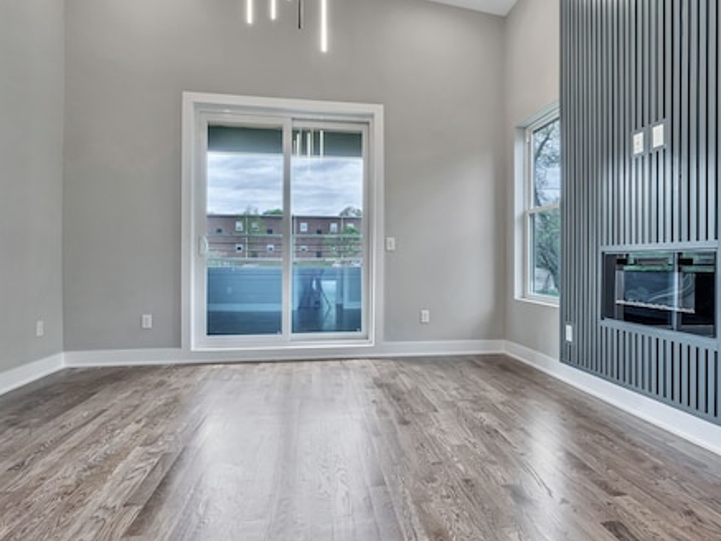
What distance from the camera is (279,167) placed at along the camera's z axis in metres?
4.50

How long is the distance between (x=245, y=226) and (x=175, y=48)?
1644 millimetres

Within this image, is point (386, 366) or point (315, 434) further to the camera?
point (386, 366)

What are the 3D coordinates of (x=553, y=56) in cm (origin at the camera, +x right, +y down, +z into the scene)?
(157, -174, 370)

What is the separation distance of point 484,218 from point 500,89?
51.5 inches

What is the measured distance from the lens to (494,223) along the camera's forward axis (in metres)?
4.60

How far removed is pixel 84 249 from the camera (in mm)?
4106

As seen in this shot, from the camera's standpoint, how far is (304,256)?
4.54 meters

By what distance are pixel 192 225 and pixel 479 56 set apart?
3.19 meters

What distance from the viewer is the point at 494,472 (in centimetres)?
194

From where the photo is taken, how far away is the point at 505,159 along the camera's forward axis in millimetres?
4562

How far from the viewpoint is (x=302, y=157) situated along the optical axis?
179 inches

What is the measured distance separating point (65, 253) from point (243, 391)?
6.78 feet

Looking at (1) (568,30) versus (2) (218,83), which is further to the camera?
(2) (218,83)

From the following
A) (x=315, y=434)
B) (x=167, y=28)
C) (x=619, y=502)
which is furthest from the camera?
(x=167, y=28)

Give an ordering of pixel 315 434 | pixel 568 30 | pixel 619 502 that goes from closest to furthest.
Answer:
pixel 619 502, pixel 315 434, pixel 568 30

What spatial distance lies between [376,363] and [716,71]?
3123 mm

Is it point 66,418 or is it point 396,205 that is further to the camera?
point 396,205

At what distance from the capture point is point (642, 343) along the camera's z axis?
265 centimetres

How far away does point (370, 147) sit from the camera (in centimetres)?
457

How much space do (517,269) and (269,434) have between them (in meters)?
2.89

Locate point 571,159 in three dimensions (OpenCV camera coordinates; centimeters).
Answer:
(159, -84, 341)

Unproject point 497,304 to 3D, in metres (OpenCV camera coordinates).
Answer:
(1.38, 0.34, 4.61)
